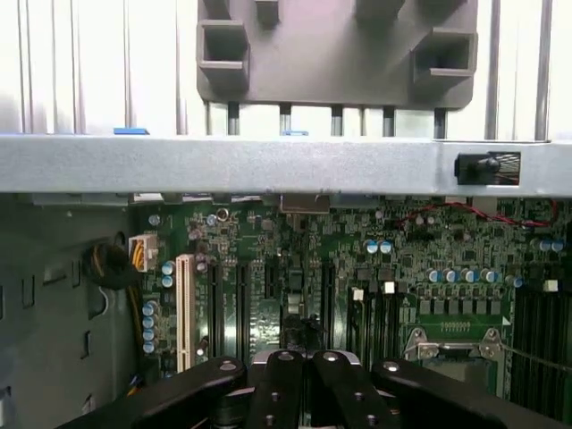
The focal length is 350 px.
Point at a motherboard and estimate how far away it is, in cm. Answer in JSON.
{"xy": [414, 279], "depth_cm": 25.6}
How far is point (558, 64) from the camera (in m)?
0.268
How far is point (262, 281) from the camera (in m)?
0.256
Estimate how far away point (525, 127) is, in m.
0.270
